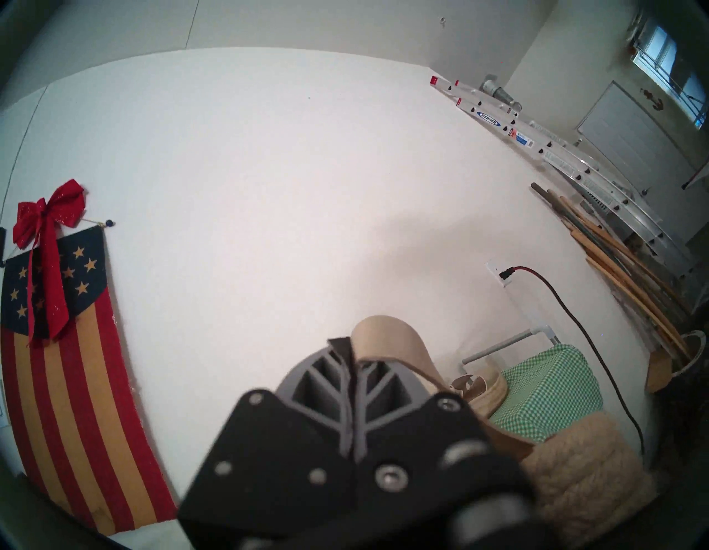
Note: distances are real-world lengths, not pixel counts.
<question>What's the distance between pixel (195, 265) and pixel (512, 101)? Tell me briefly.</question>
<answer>roughly 150.2 inches</answer>
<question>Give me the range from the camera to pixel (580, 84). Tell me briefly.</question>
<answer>Close to 98.7 inches.</answer>
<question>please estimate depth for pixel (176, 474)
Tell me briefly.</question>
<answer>The depth is 16.2 inches.</answer>
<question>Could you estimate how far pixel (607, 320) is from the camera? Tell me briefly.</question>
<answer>It's about 41.9 inches away.</answer>
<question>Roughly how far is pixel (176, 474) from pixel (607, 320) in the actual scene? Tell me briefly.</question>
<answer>About 65.1 inches.</answer>
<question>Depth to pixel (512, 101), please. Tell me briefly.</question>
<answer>113.3 inches, roughly.</answer>
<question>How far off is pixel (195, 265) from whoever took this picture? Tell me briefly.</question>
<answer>25.7 inches.</answer>
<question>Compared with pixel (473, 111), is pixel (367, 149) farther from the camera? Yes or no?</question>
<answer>no</answer>
